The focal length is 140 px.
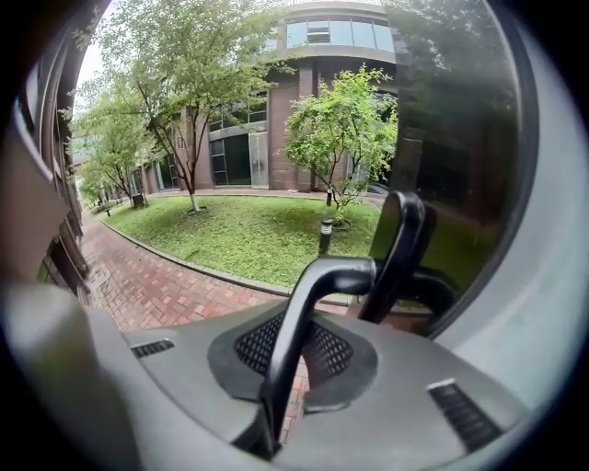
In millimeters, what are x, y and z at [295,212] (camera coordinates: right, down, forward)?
(-16, -510, 3447)

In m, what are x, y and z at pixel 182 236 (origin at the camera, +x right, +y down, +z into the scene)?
(-2.329, 0.078, 2.351)

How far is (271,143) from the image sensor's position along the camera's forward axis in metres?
5.353

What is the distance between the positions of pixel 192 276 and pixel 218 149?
7205mm

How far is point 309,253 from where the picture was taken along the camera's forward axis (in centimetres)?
196.8

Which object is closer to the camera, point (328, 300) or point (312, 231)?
point (328, 300)

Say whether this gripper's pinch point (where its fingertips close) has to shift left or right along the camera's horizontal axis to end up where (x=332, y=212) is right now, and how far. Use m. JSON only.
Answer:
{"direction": "right", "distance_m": 0.946}

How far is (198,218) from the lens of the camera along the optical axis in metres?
3.150

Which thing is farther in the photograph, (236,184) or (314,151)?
(236,184)

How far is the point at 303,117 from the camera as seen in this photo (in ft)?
6.325

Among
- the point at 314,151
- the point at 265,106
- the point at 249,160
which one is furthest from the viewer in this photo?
the point at 249,160

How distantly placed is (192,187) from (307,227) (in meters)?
3.479

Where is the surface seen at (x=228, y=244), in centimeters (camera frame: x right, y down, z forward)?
(-113.5, 18.7, 216.6)

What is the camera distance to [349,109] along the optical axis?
1284 mm

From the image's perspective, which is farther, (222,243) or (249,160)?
(249,160)

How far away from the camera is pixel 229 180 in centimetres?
674.3

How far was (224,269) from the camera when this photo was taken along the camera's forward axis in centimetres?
164.4

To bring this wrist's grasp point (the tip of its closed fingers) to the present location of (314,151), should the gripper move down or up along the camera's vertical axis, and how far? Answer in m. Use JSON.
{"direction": "up", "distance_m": 1.189}

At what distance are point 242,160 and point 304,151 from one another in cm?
546.5

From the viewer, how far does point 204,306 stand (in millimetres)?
1166

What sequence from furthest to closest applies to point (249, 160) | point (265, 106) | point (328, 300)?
point (249, 160), point (265, 106), point (328, 300)

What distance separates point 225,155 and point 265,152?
7.542 ft

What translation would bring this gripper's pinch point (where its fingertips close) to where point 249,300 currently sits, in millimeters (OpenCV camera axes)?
(-473, 641, 1191)

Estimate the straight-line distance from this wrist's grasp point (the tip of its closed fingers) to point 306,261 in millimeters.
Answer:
1743

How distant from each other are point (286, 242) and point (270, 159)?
5016mm

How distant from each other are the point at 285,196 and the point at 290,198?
0.357 metres

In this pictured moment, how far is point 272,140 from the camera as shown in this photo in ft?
17.222
